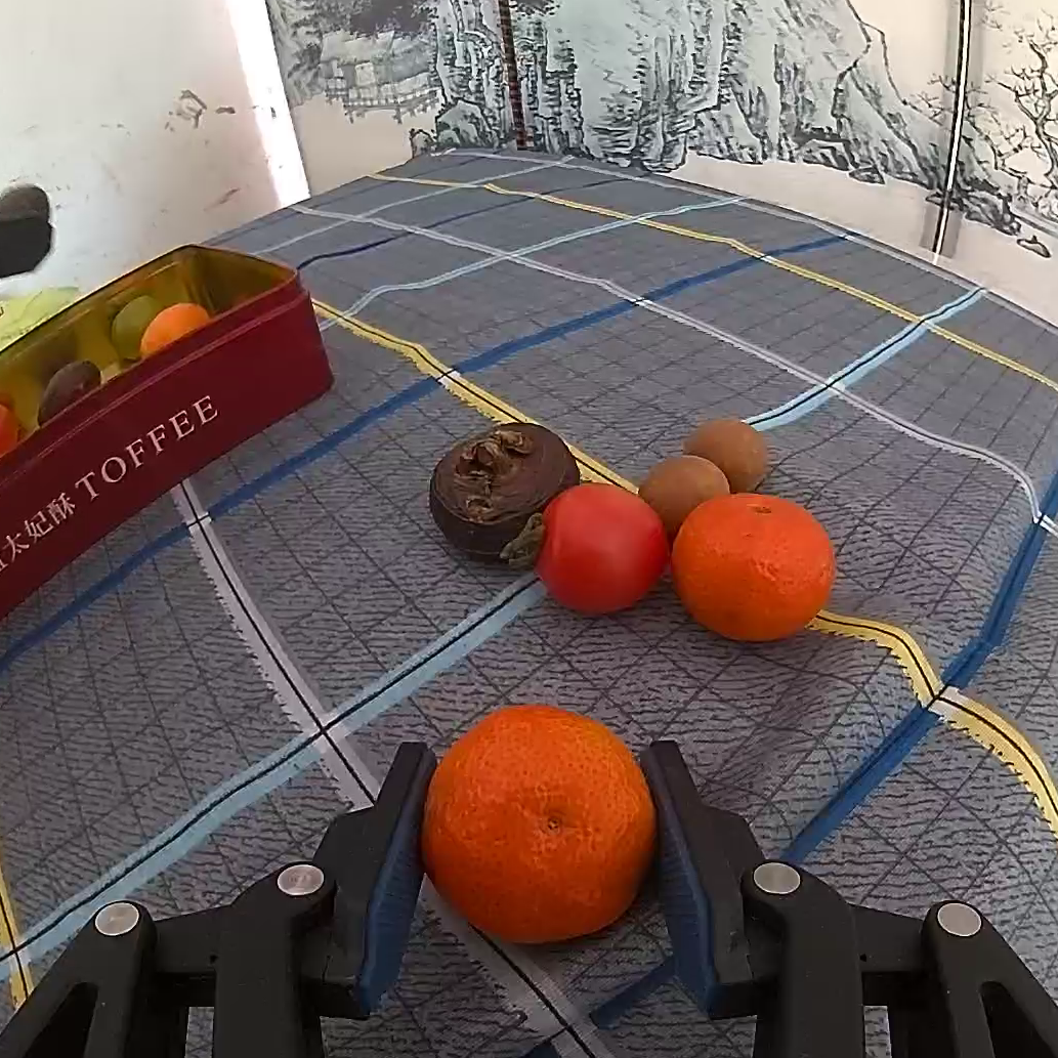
Does moving the green fruit at pixel (137, 313) a short way to the left in the image take it farther from the larger orange fruit at pixel (536, 841)? Return JSON. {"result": "yes"}
Is this statement true or false: the green fruit at pixel (137, 313) is not to the left of the larger orange fruit at pixel (536, 841)? Return JSON. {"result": "false"}
If a portrait-mode effect kept the foreground crisp and blurred the background, which of the larger orange fruit at pixel (536, 841) or the red fruit at pixel (604, 554) would end up sharper? Return JSON. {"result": "the larger orange fruit"}
In the OpenGL convention, where the camera looks down the negative z axis, which object has a z value nearer to zero, the red fruit at pixel (604, 554) or the green fruit at pixel (137, 313)? Return JSON. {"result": "the red fruit"}
